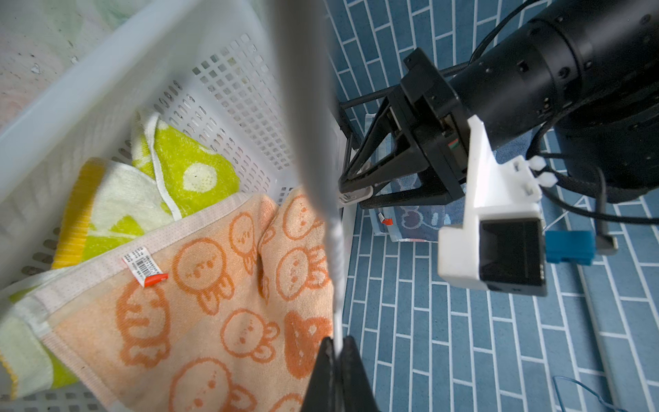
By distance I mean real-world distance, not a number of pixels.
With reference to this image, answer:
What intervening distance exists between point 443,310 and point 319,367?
0.570 metres

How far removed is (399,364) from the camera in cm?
54.2

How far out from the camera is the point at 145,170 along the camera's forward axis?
213mm

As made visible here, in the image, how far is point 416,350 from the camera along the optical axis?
54.1 cm

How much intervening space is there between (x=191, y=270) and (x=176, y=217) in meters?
0.048

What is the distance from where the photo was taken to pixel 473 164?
0.126 meters

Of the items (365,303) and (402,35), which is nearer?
(402,35)

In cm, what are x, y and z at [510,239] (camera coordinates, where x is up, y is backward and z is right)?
(-1.1, -10.9, 8.4)

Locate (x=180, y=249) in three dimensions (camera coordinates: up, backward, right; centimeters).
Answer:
(-3.0, -21.2, -14.0)

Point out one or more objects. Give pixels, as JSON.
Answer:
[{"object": "white wire hanger", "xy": [335, 250]}]

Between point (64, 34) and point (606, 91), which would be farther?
point (64, 34)

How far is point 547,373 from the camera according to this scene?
43.9 centimetres

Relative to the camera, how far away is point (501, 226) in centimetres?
11.2

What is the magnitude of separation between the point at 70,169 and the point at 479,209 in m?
0.267

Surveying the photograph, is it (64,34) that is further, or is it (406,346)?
(406,346)

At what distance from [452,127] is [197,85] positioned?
280 mm

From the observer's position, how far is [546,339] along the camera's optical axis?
0.457 metres

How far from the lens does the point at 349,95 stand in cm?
67.2
